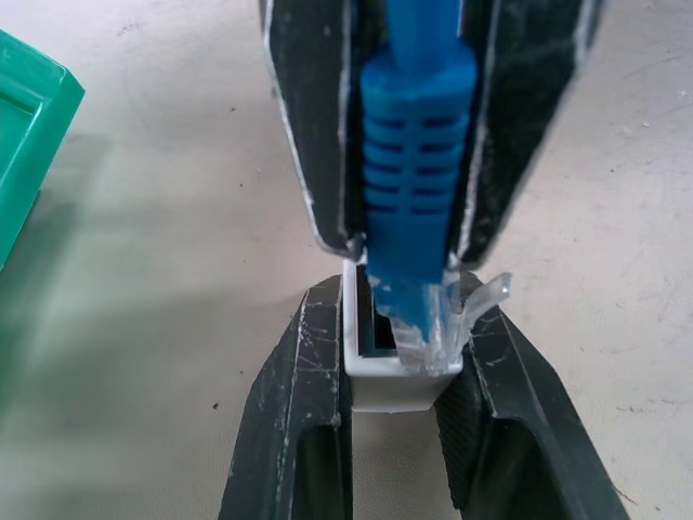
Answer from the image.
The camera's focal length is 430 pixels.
The picture puts the spot at pixel (466,367) at a depth of 6.5 centimetres.
The picture puts the spot at pixel (676,481) at a depth of 8.1 centimetres.
The picture puts the spot at pixel (17,355) at a depth of 10.6 centimetres.
